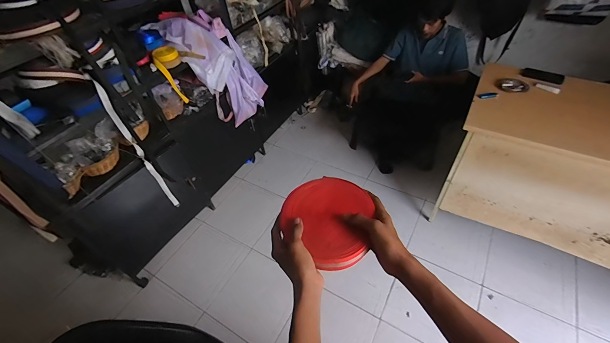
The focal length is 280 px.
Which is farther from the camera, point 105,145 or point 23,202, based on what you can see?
point 105,145

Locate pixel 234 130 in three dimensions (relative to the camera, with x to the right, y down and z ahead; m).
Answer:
(-0.427, -0.246, 1.733)

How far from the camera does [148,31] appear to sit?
1287 millimetres

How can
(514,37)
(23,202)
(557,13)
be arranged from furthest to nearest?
1. (514,37)
2. (557,13)
3. (23,202)

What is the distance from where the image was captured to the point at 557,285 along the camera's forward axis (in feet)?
4.491

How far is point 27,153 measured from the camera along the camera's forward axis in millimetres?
927

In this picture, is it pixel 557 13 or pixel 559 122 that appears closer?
pixel 559 122

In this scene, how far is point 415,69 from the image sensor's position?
6.044 feet

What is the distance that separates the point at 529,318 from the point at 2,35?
7.449 ft

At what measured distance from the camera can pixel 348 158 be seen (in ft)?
6.776

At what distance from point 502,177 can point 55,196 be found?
178.3 centimetres

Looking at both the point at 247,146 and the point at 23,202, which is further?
the point at 247,146

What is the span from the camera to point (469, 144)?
1205mm

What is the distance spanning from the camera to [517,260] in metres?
1.470

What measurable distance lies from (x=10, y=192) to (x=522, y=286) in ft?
6.965

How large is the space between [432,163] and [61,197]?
190.8cm

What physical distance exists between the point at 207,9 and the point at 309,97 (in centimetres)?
112.1

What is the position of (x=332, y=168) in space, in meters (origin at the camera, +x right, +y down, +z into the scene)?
(0.197, -0.022, 2.005)

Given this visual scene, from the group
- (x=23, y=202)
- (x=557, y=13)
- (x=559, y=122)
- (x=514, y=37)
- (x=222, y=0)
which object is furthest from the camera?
(x=514, y=37)

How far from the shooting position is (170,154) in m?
1.416

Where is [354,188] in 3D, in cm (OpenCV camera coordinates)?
(9.5, 3.3, 54.1)

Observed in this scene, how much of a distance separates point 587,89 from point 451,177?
0.651 m

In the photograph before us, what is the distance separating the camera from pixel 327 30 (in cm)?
213.7
